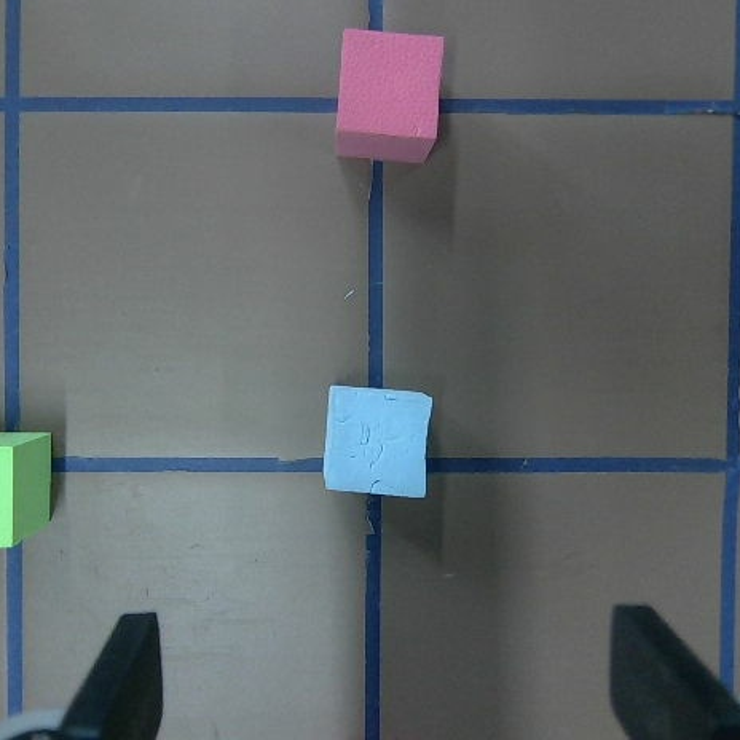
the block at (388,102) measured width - 5.6 centimeters
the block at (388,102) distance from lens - 42.9 centimeters
